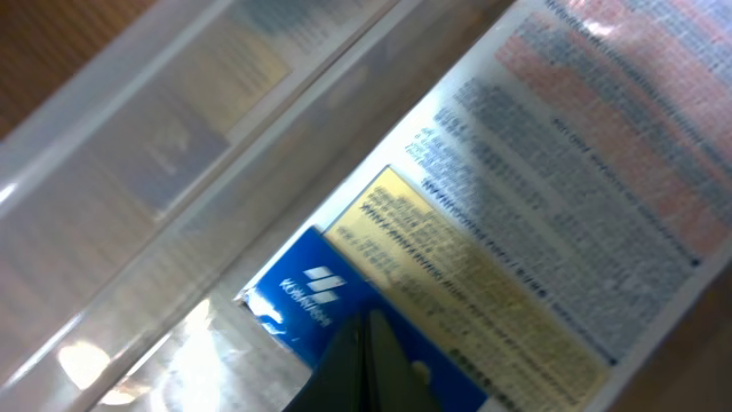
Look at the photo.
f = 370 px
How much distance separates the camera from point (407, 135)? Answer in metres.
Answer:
About 0.105 m.
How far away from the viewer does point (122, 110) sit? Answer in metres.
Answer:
Around 0.130 m.
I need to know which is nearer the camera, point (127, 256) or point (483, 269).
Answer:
Looks like point (483, 269).
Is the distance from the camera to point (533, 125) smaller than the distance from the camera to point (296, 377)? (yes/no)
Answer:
yes
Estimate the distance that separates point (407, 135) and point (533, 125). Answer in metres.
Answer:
approx 0.037 m
